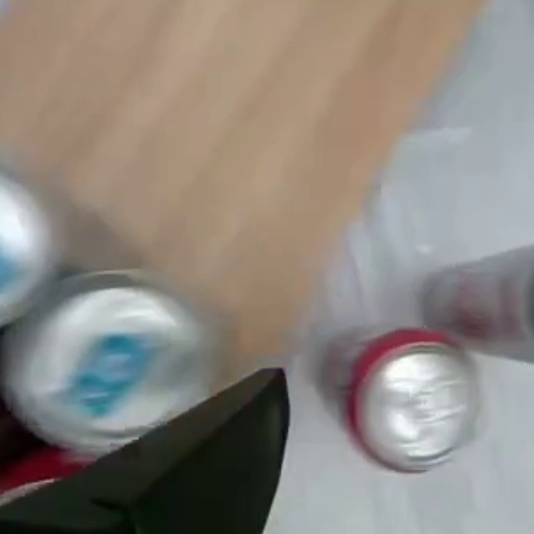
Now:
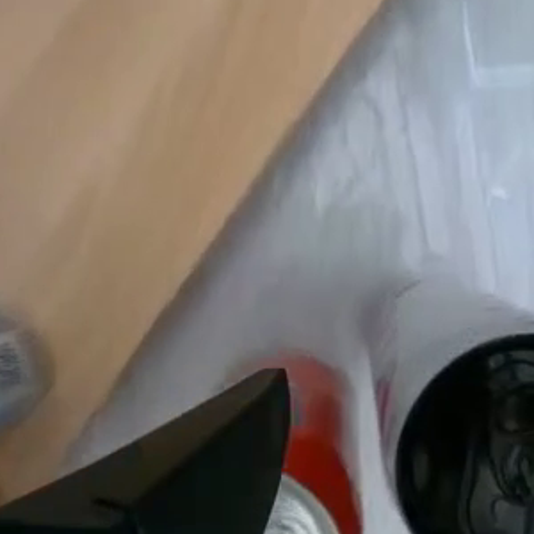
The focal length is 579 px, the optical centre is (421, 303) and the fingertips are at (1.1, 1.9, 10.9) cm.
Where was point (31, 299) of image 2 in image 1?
[221, 289]
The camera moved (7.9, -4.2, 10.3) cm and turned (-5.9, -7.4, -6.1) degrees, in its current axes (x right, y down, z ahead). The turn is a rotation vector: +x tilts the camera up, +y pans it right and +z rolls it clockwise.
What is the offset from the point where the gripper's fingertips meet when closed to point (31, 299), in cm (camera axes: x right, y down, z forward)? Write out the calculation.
Same point in image 1: (221, 289)
Lens distortion: small
With the camera's turn undone = (221, 289) rotated by (5.9, 7.4, 6.1) degrees = (306, 214)
Shift in x = 306 - 31 = 275 px
Pixels from centre = 306 - 421 = -115 px
Depth = (focal length * move right - pixels from centre * move ahead) / shift = (579 * 7.9 - (-115) * 10.3) / 275 = (4574.1 - (-1184.5)) / 275 = 5758.6 / 275 = 20.9 cm
Right of the camera ~ -14.3 cm
Down from the camera ~ -0.1 cm
Offset = (right, down, depth) - fingertips = (-14.3, -0.1, 20.9) - (1.1, 1.9, 10.9) = (-15.4, -2.0, 10.0) cm
Would closing now pinch that exact spot? no
